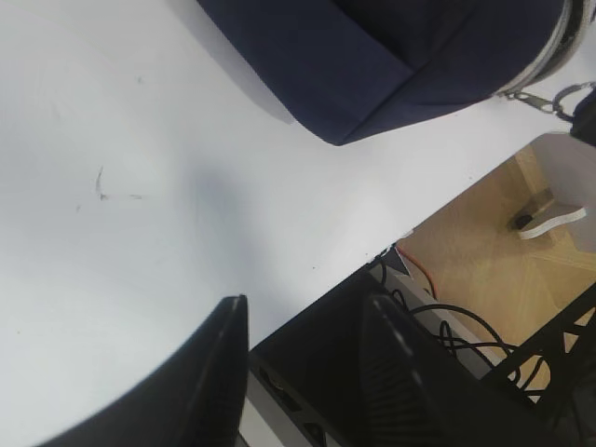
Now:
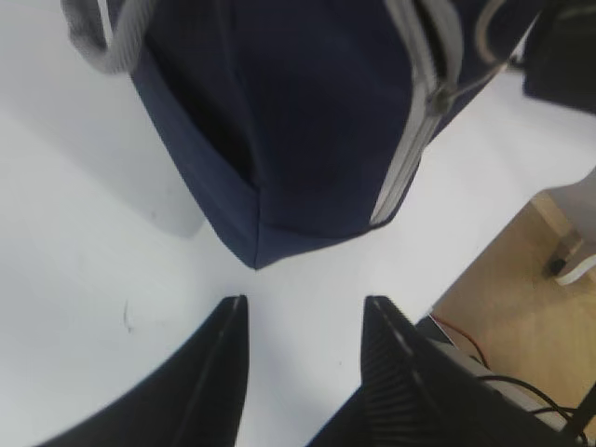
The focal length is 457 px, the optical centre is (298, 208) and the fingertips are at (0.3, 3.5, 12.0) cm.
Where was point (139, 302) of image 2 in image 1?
[115, 170]
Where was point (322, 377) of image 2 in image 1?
[294, 278]
